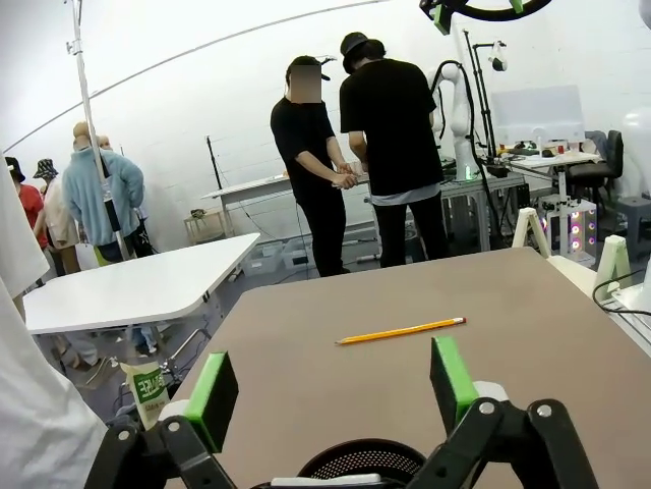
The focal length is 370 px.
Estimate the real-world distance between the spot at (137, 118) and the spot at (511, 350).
484.0 cm
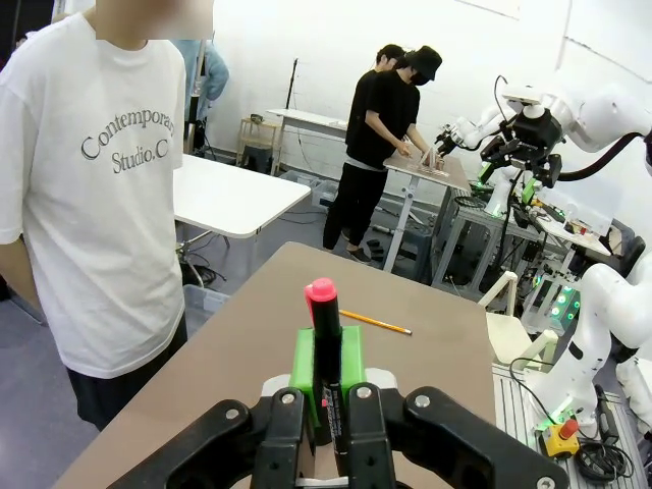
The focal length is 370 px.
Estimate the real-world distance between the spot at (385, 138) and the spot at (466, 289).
123.6 cm
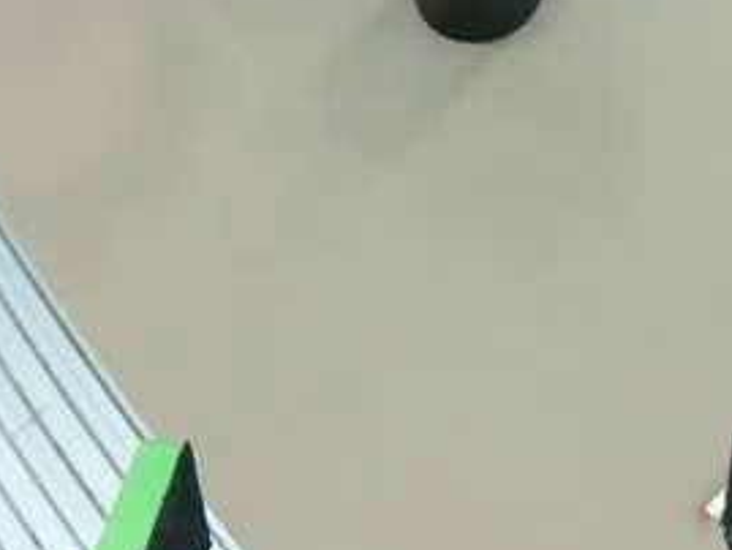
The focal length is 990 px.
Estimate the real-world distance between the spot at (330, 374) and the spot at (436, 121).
16.1 cm
